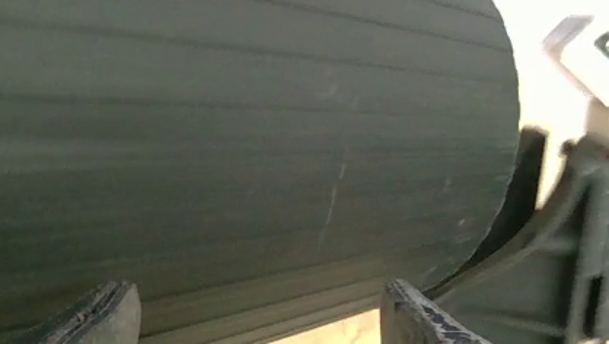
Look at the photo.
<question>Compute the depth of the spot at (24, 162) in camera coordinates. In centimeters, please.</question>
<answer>13.7</answer>
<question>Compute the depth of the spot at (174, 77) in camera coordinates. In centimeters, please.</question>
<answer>16.1</answer>
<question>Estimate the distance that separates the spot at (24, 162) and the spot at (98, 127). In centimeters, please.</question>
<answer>1.9</answer>
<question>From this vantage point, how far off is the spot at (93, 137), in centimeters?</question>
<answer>14.7</answer>
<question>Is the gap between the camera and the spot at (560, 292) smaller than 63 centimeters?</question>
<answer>Yes.</answer>
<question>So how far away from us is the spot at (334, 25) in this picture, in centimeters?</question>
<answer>20.1</answer>
